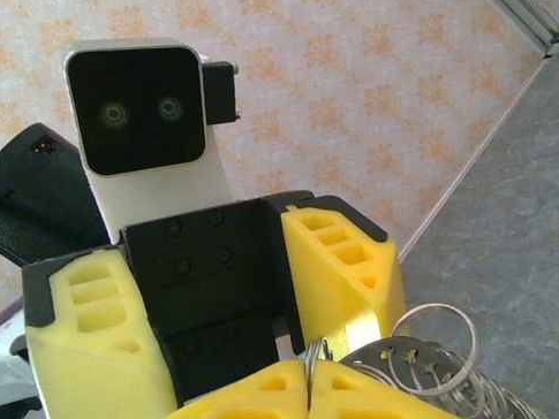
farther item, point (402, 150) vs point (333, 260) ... point (402, 150)
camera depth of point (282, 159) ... 73.1 centimeters
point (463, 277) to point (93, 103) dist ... 50.4 centimeters
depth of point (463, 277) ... 54.2 centimeters
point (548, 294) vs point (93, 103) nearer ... point (93, 103)
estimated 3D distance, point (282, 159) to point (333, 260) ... 60.8 centimeters
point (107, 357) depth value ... 9.9 centimeters
